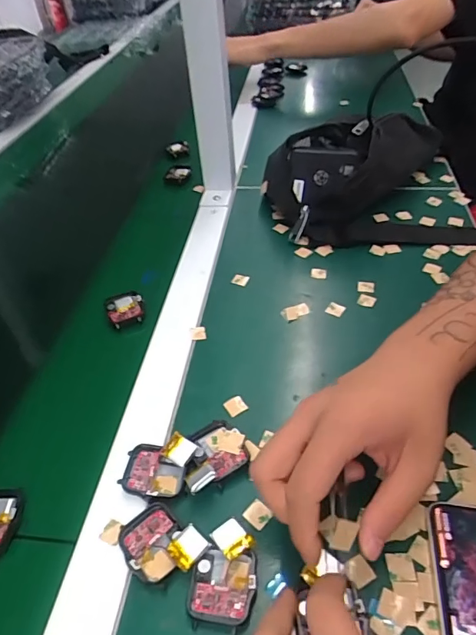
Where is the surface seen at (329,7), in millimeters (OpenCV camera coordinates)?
(261, -882, 1273)

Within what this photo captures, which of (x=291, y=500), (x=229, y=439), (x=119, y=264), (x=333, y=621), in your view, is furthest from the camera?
(x=119, y=264)

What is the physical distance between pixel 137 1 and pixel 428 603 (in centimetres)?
206.0

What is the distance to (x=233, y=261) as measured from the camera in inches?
19.83

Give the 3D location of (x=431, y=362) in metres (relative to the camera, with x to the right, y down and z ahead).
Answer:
(0.125, 0.029, 0.289)

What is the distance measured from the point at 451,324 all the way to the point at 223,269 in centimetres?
25.7

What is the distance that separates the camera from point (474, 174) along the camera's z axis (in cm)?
113.8

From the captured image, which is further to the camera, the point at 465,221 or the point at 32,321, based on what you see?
the point at 32,321

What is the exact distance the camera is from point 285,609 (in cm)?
23.8

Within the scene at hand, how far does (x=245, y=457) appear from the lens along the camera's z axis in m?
0.320

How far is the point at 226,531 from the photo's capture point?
0.915 ft

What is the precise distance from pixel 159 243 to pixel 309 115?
20.47 inches

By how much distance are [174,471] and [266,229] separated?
1.098ft

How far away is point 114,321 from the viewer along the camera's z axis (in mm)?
441

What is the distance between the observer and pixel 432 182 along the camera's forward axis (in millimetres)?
621

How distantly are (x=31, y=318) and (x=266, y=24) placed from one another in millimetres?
1106

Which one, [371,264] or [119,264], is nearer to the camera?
[371,264]

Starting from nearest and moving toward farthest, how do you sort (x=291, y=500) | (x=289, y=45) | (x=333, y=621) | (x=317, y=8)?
(x=333, y=621) < (x=291, y=500) < (x=289, y=45) < (x=317, y=8)

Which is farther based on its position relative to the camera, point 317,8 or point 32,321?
point 317,8

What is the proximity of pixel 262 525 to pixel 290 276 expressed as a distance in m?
0.265

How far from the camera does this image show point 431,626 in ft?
0.822

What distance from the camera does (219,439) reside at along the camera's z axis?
0.337m

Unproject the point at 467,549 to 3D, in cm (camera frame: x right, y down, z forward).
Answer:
(14.0, 14.1, 27.2)
